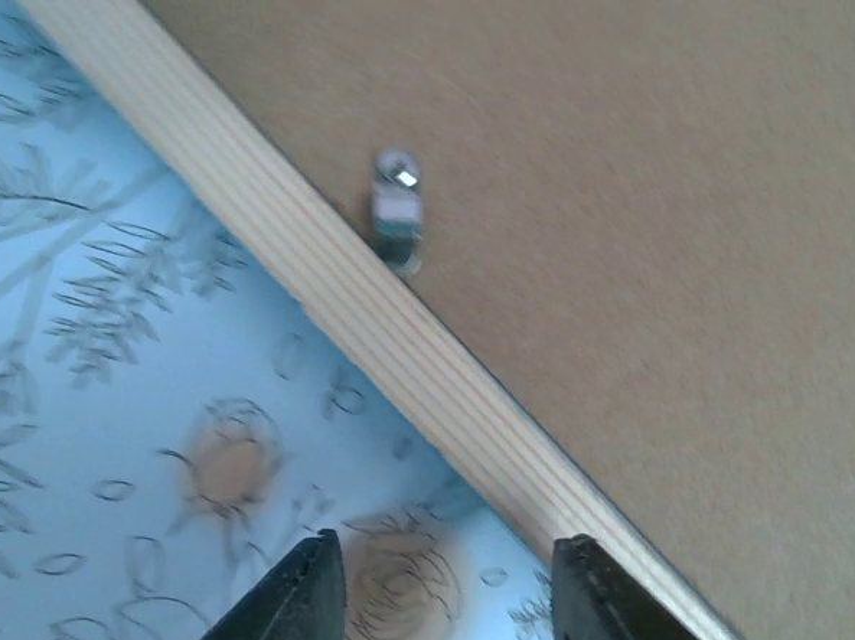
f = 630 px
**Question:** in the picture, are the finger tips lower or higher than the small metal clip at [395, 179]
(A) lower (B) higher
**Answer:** A

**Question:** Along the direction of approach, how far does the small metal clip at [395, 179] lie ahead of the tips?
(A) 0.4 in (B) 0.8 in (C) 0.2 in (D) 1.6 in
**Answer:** D

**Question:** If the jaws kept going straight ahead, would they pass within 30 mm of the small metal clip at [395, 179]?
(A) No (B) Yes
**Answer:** A

